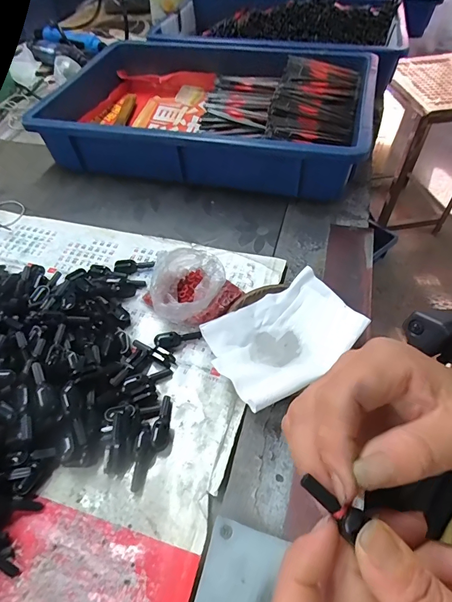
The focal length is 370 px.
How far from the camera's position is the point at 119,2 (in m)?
0.991

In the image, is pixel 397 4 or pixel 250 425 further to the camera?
pixel 397 4

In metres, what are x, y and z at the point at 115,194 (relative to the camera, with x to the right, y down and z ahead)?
(-0.150, -0.144, 0.506)

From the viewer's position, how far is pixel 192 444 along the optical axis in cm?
28.9

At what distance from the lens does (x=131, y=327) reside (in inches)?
14.36

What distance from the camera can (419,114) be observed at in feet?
3.269

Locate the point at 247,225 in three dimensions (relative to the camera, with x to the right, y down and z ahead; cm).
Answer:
(2.6, -9.0, 44.5)

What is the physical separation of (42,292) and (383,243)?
1.158m

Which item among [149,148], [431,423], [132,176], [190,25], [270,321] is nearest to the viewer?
[431,423]

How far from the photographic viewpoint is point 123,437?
28.1cm

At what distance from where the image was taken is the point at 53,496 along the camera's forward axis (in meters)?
0.274

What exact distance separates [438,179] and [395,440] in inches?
66.38

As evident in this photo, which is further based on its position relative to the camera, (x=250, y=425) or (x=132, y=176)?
(x=132, y=176)

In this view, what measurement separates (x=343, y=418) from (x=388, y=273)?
3.834 feet

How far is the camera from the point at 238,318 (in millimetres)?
343

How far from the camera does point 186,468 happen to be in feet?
0.918

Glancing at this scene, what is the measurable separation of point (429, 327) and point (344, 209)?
228 millimetres

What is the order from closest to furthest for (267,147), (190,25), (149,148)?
1. (267,147)
2. (149,148)
3. (190,25)

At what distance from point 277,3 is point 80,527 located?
37.21 inches

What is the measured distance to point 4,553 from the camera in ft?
0.826

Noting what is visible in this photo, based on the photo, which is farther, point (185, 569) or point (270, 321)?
point (270, 321)

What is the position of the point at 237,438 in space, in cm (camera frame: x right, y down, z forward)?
(0.9, 10.6, 28.9)

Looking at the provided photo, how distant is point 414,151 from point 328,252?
886 millimetres
